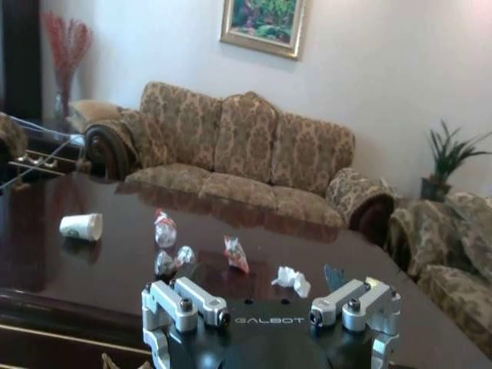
<question>0.03 meters of clearance, enough for the colourful wrapper @ 236,253? Answer yes or no.</question>
<answer>No.</answer>
<question>What's the depth of the red-labelled bottle @ 165,228 in this frame?</question>
<answer>0.924 meters.</answer>
<question>Measure the red-labelled bottle @ 165,228 to the white paper wad @ 291,279, straight line.</question>
<answer>0.476 meters.</answer>
